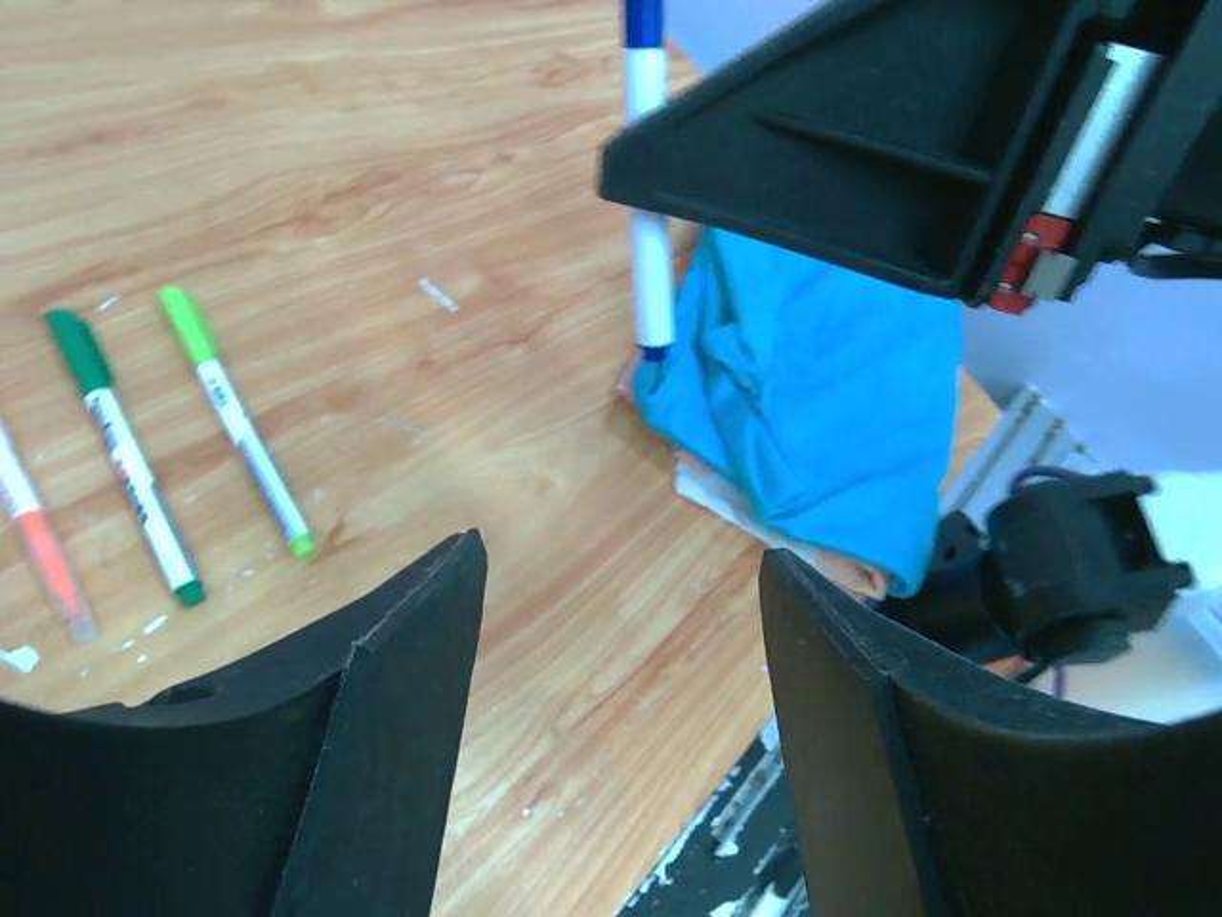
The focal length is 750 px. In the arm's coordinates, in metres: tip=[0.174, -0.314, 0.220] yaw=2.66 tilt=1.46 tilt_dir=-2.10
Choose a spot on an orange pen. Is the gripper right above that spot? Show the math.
Orange pen: at (65, 593)
Spot straight below the gripper: (400, 752)
Offset right in the picture ≈ -0.133 m
Offset up in the picture ≈ 0.038 m
Picture right, in the arm's axes = (cos(yaw), sin(yaw)) = (cos(2.66), sin(2.66)) = (-0.886, 0.463)
Picture up, in the arm's axes = (-sin(yaw), cos(yaw)) = (-0.463, -0.886)
Move = offset right × picture right + offset up × picture up = -0.133 × (-0.886, 0.463) + 0.038 × (-0.463, -0.886) = (0.100, -0.095) m
Goal = tip + move = (0.174, -0.314) + (0.100, -0.095) = (0.274, -0.409) m
Distance to move = √(0.100² + (-0.095)²) = 0.138 m
Lined up (within 0.02 m)? 0.138 ≥ 0.02, so no
